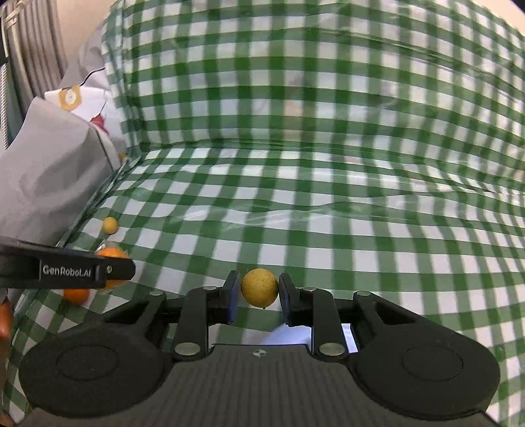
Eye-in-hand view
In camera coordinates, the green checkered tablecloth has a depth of 44.7 cm.
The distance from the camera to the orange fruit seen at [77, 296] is 24.9 cm.
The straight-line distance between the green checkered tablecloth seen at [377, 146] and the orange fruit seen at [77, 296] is 58.3 cm.
